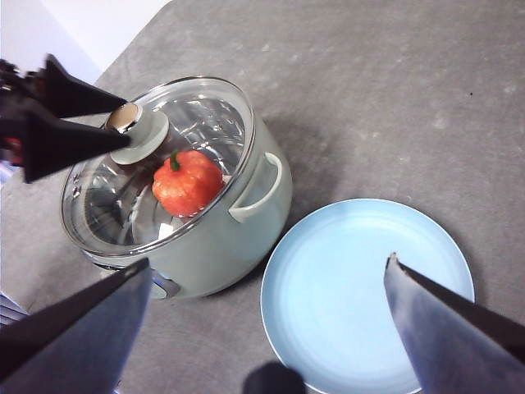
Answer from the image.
Q1. Suppose a hand presses on the camera-view right side of the lid at pixel (113,217) and shoves it sideways; will the lid at pixel (113,217) go away from the gripper or toward the gripper?
A1. away from the gripper

Q2. If this photo were rotated 90 degrees clockwise, would the lid at pixel (113,217) end up nearer the top or bottom?
A2. top

